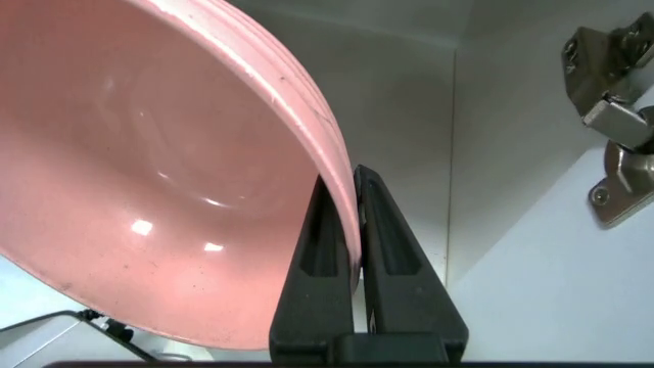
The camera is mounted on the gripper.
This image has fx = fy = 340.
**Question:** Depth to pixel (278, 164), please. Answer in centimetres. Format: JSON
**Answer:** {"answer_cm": 13.3}

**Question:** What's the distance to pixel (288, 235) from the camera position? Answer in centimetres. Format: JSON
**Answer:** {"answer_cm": 13.9}

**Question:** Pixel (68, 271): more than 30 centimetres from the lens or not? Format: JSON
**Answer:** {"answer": false}

